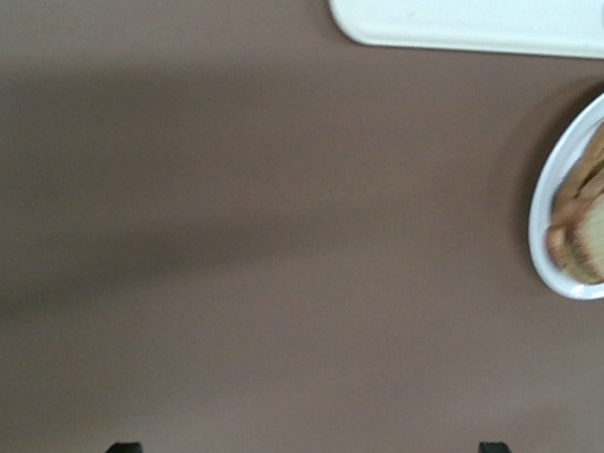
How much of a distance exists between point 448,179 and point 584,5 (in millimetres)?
178

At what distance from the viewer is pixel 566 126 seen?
489mm

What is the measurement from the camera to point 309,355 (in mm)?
491

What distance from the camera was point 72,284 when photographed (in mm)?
402

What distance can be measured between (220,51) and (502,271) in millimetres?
329

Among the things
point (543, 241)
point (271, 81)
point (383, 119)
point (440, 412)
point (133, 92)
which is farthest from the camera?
point (440, 412)

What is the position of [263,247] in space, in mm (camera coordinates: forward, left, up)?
(439, 28, -16)

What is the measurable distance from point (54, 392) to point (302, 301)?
0.643ft

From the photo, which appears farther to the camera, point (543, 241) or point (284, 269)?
point (543, 241)

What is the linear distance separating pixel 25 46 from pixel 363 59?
0.21 meters

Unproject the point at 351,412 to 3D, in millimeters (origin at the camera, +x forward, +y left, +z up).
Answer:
(534, -48, -178)

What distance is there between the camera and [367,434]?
551mm

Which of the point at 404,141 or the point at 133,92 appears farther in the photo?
the point at 404,141

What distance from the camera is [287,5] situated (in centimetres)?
37.8

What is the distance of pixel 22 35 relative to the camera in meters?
0.34

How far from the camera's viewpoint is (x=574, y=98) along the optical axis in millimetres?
481

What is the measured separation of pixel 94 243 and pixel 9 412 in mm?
145

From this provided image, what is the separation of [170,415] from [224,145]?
228mm

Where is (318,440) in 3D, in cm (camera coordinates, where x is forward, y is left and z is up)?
(53.3, -1.6, -20.4)

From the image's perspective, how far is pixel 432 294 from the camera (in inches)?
20.13

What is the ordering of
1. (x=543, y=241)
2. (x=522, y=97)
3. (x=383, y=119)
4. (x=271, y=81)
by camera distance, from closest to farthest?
(x=271, y=81), (x=383, y=119), (x=522, y=97), (x=543, y=241)

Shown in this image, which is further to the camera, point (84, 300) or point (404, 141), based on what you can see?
point (404, 141)

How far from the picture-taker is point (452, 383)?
565 millimetres
